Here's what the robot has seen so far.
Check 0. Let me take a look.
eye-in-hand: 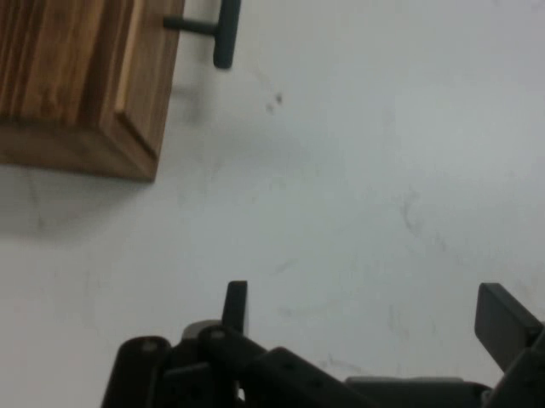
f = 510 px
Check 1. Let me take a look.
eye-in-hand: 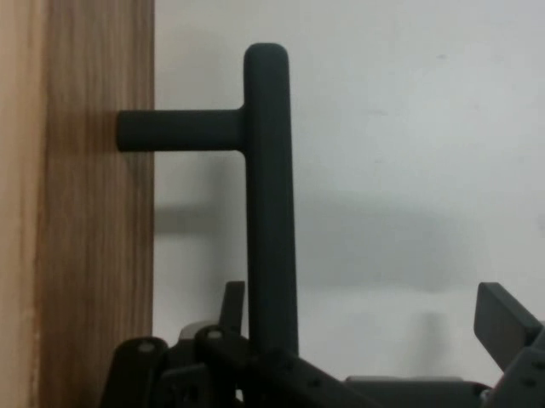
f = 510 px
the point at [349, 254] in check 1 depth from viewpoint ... 0.237 m
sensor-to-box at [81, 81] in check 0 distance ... 0.320 m
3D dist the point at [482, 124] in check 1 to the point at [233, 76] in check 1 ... 0.120 m
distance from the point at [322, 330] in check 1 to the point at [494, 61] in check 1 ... 0.149 m
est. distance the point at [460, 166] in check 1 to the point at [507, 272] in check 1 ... 0.052 m
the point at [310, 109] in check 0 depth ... 0.454 m
